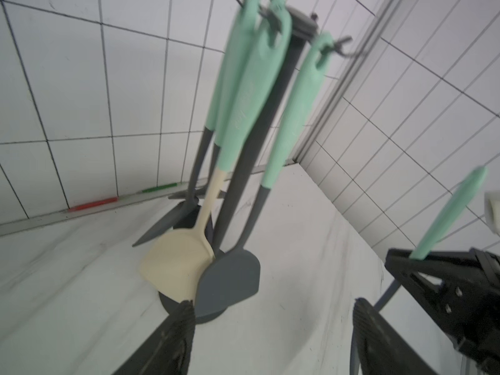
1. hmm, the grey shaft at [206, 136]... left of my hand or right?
left
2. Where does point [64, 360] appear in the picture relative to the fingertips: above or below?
below
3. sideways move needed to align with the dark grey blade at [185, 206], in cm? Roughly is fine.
left 11
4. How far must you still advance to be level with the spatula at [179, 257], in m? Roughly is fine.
0.14
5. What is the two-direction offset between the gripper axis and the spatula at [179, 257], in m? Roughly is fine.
left 0.11, down 0.10
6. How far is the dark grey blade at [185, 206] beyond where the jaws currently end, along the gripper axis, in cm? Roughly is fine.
18
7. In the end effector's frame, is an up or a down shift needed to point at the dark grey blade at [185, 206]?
down
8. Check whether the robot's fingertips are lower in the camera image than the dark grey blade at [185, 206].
yes
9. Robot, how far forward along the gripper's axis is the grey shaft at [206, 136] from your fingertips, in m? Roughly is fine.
0.14
